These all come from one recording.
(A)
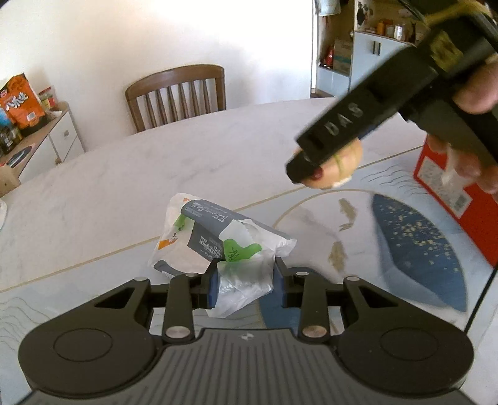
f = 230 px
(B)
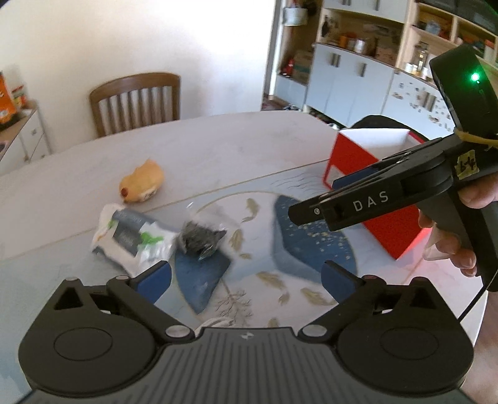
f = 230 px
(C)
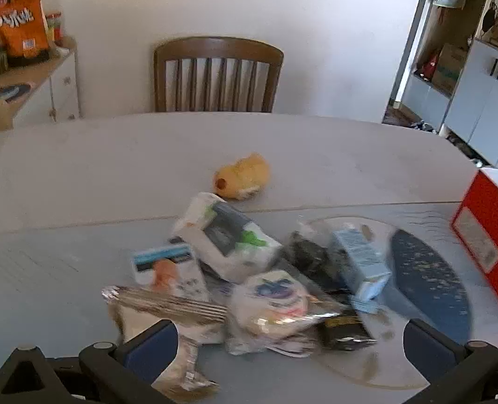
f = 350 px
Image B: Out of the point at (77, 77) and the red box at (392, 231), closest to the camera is the red box at (392, 231).
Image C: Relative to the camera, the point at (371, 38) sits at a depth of 125.6 centimeters.
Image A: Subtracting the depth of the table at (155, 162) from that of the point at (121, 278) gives -14.8 centimeters.
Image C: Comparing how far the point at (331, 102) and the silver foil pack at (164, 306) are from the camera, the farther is the point at (331, 102).
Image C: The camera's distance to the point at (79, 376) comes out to 7.9 centimeters.
